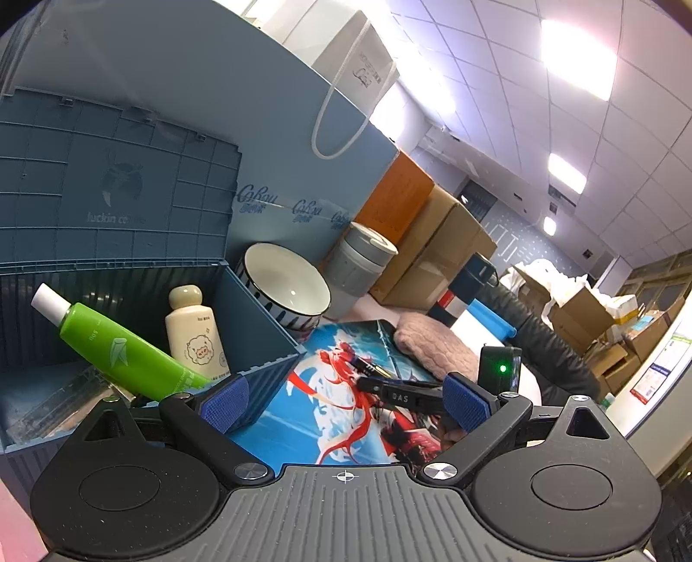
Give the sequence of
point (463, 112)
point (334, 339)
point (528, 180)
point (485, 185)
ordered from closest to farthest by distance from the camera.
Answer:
point (334, 339) → point (463, 112) → point (528, 180) → point (485, 185)

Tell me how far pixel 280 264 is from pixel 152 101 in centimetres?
23.6

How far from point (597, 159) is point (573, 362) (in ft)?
8.13

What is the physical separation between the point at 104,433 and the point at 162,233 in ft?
0.55

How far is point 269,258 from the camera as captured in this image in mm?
358

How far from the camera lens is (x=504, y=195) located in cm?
543.9

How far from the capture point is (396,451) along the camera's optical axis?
338 mm

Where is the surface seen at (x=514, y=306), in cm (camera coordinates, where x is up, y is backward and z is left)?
(-3.7, -157.7, -90.3)

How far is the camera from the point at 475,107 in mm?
3632

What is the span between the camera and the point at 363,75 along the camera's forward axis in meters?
0.31

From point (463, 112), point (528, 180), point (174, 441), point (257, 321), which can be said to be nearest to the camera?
point (174, 441)

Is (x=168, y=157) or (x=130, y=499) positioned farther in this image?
(x=168, y=157)

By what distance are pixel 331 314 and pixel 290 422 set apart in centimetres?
23.9

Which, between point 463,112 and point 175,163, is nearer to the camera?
point 175,163

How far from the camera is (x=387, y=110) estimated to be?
480.6 centimetres

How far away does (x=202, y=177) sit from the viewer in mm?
217

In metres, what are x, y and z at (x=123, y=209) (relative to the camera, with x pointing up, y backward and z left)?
(0.058, -0.167, 0.144)

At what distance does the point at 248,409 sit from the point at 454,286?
561mm

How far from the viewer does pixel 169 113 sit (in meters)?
0.17

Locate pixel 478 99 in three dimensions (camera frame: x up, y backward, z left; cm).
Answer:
(255.7, -331.1, -168.1)

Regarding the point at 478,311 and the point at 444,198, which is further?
the point at 478,311

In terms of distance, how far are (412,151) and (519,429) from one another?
259.78 inches

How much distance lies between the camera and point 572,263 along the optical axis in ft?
16.60
